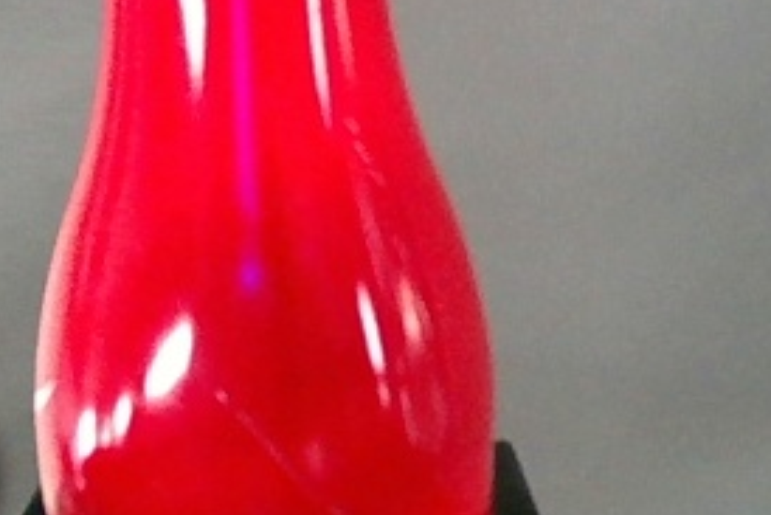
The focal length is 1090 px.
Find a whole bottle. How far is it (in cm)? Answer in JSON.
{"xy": [265, 381], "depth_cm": 9.9}
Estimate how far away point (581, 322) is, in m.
0.333
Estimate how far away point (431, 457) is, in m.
0.105
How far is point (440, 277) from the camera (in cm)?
10.8
